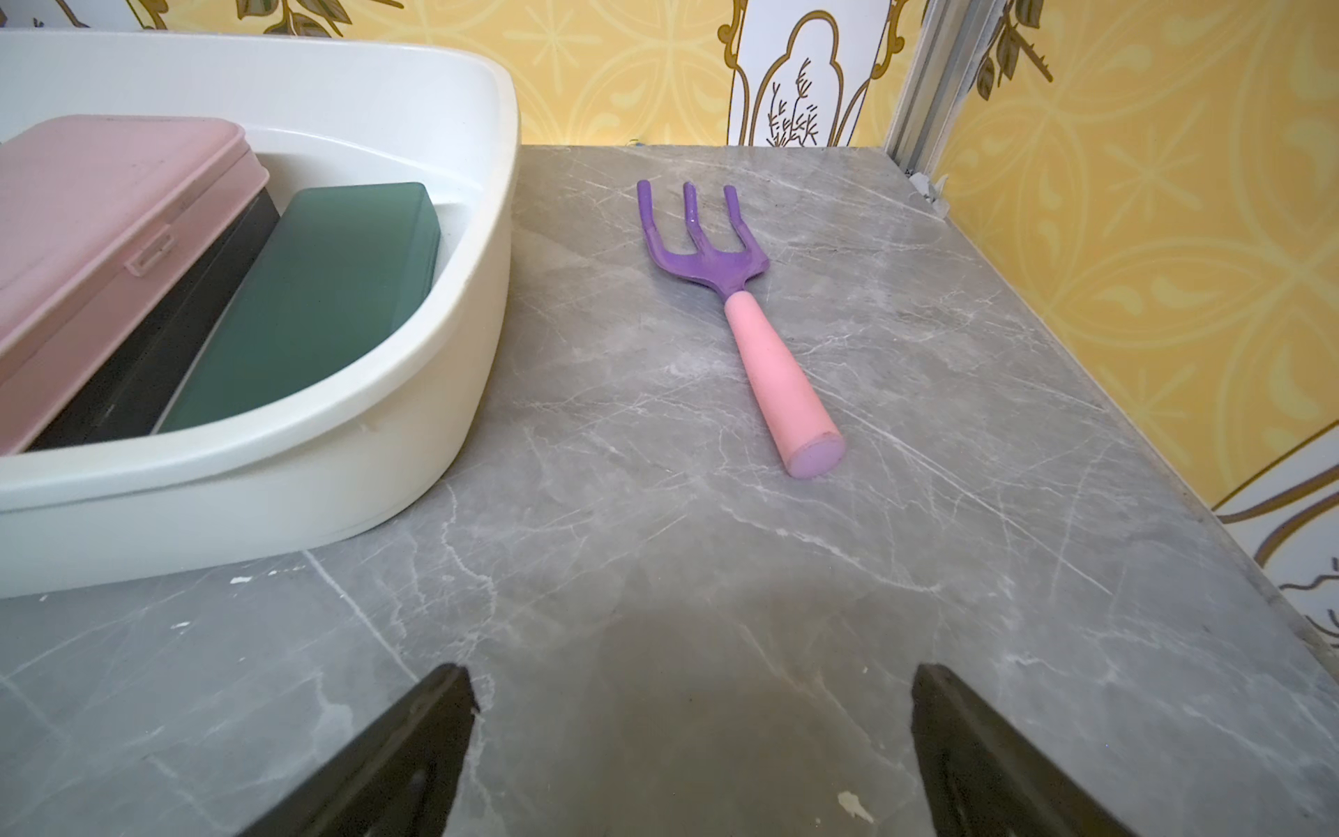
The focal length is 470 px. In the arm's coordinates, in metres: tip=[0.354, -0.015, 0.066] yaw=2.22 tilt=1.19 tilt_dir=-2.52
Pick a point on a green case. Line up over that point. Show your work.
Green case: at (337, 283)
Going straight down, the gripper lands at: (667, 750)
Offset right in the picture ≈ -0.158 m
Offset up in the picture ≈ 0.163 m
Picture right, in the arm's axes = (cos(yaw), sin(yaw)) = (cos(2.22), sin(2.22)) = (-0.605, 0.797)
Picture up, in the arm's axes = (-sin(yaw), cos(yaw)) = (-0.797, -0.605)
Move = offset right × picture right + offset up × picture up = -0.158 × (-0.605, 0.797) + 0.163 × (-0.797, -0.605) = (-0.034, -0.225) m
Goal = tip + move = (0.354, -0.015) + (-0.034, -0.225) = (0.320, -0.240) m
Length of the move = √((-0.034)² + (-0.225)²) = 0.228 m
Lined up to begin with (within 0.02 m)? 0.228 ≥ 0.02, so no
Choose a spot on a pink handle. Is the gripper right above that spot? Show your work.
Pink handle: at (806, 437)
Going straight down, the gripper lands at: (667, 750)
Offset right in the picture ≈ 0.052 m
Offset up in the picture ≈ 0.097 m
Picture right, in the arm's axes = (cos(yaw), sin(yaw)) = (cos(2.22), sin(2.22)) = (-0.605, 0.797)
Picture up, in the arm's axes = (-sin(yaw), cos(yaw)) = (-0.797, -0.605)
Move = offset right × picture right + offset up × picture up = 0.052 × (-0.605, 0.797) + 0.097 × (-0.797, -0.605) = (-0.109, -0.017) m
Goal = tip + move = (0.354, -0.015) + (-0.109, -0.017) = (0.245, -0.032) m
Length of the move = √((-0.109)² + (-0.017)²) = 0.110 m
Lined up (within 0.02 m)? 0.110 ≥ 0.02, so no
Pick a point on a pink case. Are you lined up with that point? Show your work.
Pink case: at (123, 193)
Going straight down, the gripper lands at: (667, 750)
Offset right in the picture ≈ -0.235 m
Offset up in the picture ≈ 0.171 m
Picture right, in the arm's axes = (cos(yaw), sin(yaw)) = (cos(2.22), sin(2.22)) = (-0.605, 0.797)
Picture up, in the arm's axes = (-sin(yaw), cos(yaw)) = (-0.797, -0.605)
Move = offset right × picture right + offset up × picture up = -0.235 × (-0.605, 0.797) + 0.171 × (-0.797, -0.605) = (0.006, -0.291) m
Goal = tip + move = (0.354, -0.015) + (0.006, -0.291) = (0.360, -0.306) m
Length of the move = √(0.006² + (-0.291)²) = 0.291 m
Lined up (within 0.02 m)? 0.291 ≥ 0.02, so no
